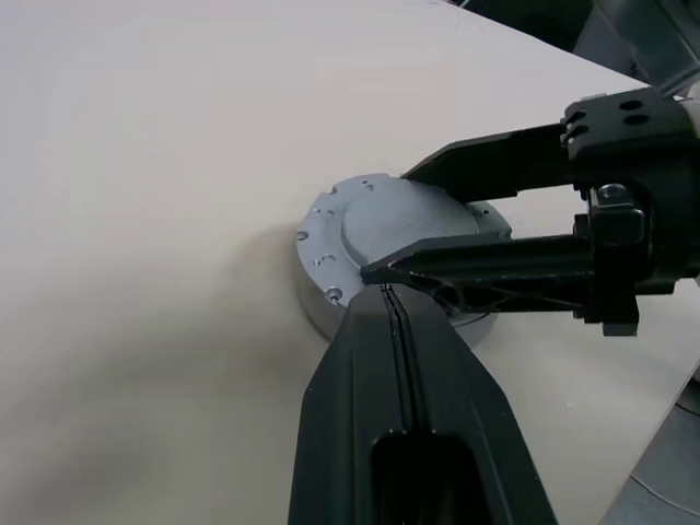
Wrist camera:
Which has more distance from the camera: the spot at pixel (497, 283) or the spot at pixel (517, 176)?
The spot at pixel (517, 176) is the more distant one.

